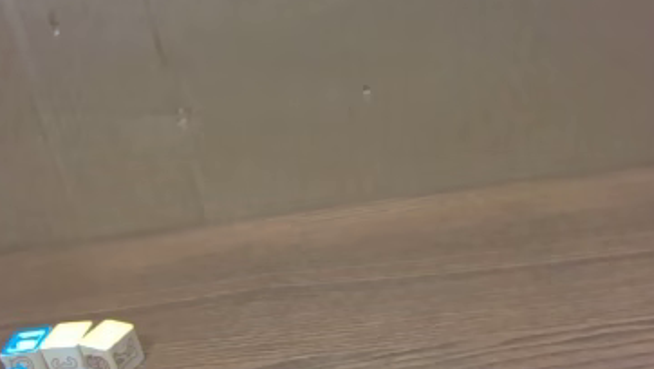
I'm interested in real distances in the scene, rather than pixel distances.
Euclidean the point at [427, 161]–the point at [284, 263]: 18.6 centimeters
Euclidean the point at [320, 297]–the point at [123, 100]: 29.4 centimeters
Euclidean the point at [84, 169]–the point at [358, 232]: 30.4 centimeters
